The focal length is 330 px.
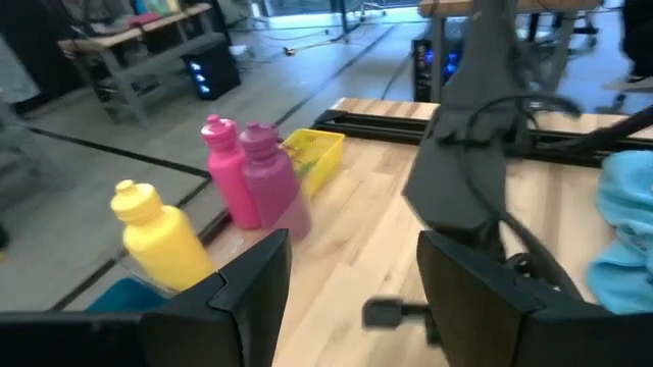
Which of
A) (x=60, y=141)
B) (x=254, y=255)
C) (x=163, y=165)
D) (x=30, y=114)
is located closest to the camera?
(x=254, y=255)

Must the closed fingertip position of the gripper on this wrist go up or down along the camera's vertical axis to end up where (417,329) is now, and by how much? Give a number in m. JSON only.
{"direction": "down", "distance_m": 0.147}

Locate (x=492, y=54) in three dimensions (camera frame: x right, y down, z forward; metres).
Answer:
(0.136, -0.110, 0.273)

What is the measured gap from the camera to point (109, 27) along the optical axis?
3.175 metres

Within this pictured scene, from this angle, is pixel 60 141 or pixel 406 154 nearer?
pixel 406 154

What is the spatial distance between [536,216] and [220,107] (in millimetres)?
3407

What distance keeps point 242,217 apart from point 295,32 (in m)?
5.271

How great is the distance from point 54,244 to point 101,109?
267.3 cm

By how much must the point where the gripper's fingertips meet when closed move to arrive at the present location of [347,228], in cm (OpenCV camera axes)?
(2.0, 4.9, 42.2)

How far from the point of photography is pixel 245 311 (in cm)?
6.2

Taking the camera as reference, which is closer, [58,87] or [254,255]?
[254,255]

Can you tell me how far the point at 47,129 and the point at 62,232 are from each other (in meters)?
2.528

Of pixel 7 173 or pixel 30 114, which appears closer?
pixel 7 173

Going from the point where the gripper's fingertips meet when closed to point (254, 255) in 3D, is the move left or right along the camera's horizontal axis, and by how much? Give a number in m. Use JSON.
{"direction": "left", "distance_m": 0.029}

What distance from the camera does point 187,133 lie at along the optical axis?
3.113m

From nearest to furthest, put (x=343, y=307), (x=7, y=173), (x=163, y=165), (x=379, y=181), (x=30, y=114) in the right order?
1. (x=343, y=307)
2. (x=379, y=181)
3. (x=163, y=165)
4. (x=7, y=173)
5. (x=30, y=114)

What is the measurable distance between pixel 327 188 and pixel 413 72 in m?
2.117

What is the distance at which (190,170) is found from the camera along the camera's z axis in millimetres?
2542

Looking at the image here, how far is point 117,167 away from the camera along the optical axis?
2815 mm

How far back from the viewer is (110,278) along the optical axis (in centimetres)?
176.9

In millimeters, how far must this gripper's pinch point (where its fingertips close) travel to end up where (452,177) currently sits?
129

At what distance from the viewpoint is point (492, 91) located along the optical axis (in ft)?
0.875

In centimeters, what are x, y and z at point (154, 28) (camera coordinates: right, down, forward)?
(-165.6, -151.0, 311.2)

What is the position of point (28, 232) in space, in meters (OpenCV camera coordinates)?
(-2.081, 0.322, 2.260)

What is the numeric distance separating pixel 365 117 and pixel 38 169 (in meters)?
3.090

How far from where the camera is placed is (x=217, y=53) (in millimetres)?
3547

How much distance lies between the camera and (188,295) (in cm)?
6.3
